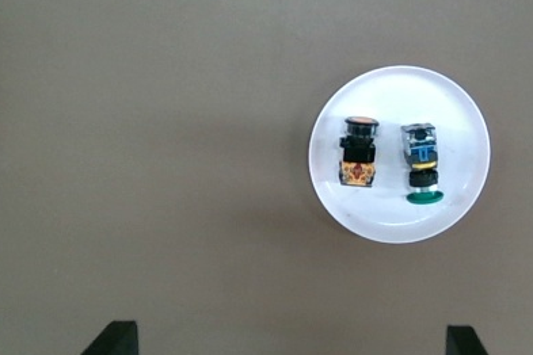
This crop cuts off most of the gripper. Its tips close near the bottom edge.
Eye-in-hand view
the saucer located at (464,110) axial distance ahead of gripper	380mm.
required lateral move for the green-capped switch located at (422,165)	Right.
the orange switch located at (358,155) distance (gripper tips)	361mm.
